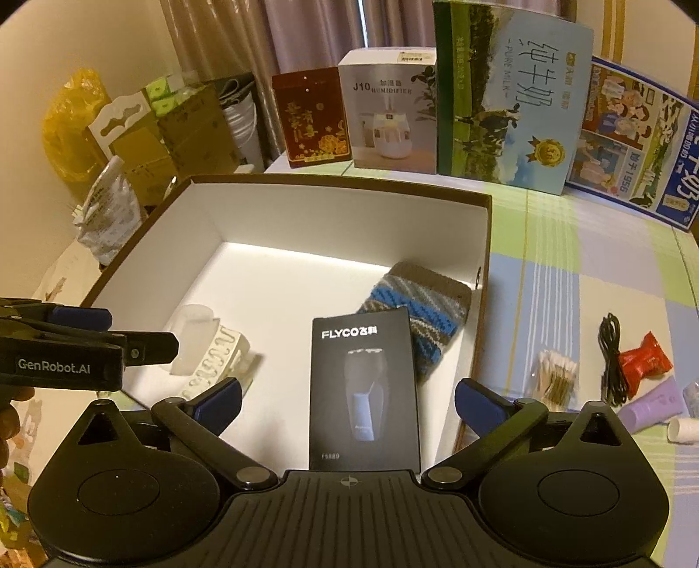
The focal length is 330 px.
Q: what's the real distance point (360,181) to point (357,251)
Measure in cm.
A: That's roughly 9.3 cm.
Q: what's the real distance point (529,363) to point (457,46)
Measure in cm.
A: That's roughly 37.1 cm.
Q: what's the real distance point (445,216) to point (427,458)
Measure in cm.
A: That's roughly 20.9 cm.
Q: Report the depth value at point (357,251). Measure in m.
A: Roughly 0.359 m from the viewpoint.
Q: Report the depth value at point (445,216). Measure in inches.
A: Depth: 10.9 in.
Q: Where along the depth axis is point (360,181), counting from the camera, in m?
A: Close to 0.284 m.
